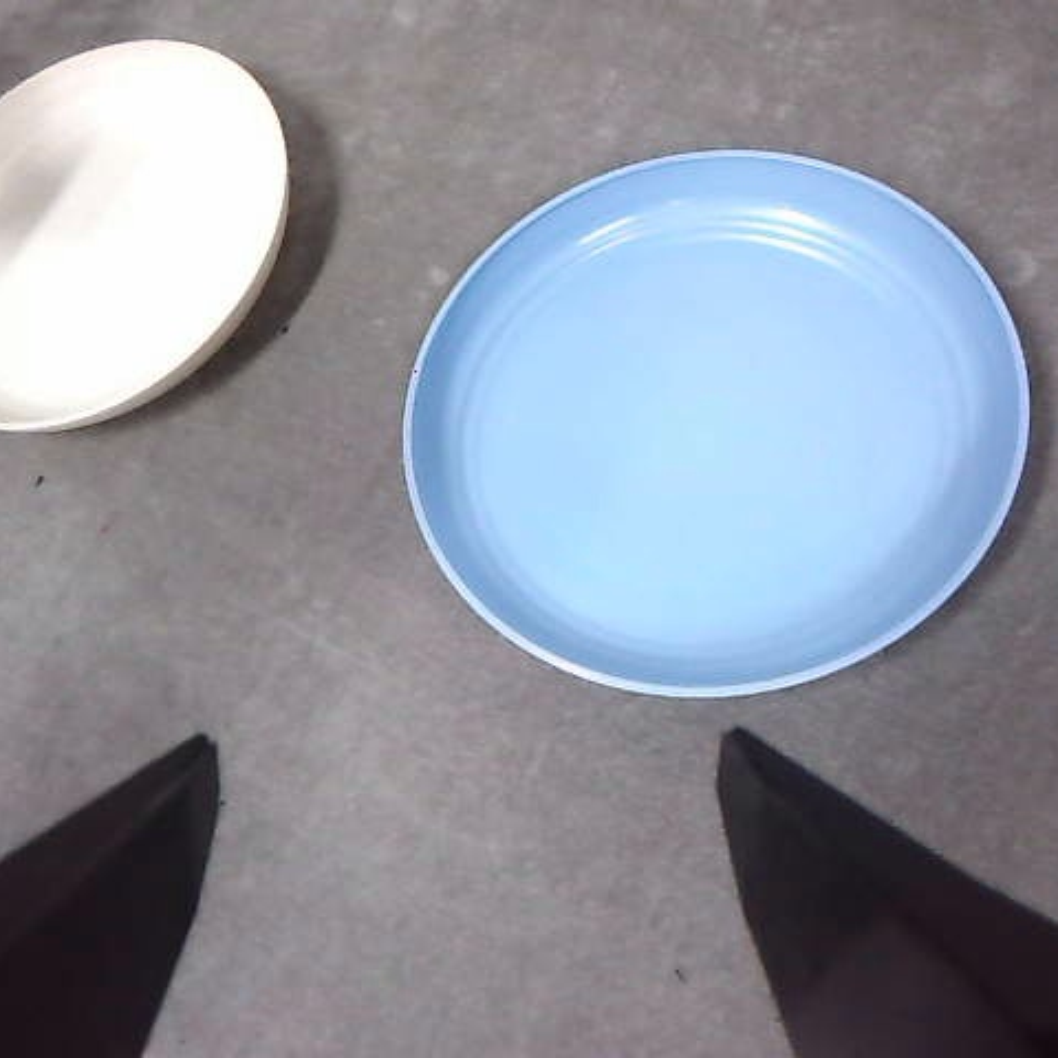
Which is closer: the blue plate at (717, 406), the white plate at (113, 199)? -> the blue plate
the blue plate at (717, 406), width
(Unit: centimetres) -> ~19.7 centimetres
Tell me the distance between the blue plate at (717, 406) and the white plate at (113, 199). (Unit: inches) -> ~11.8 inches
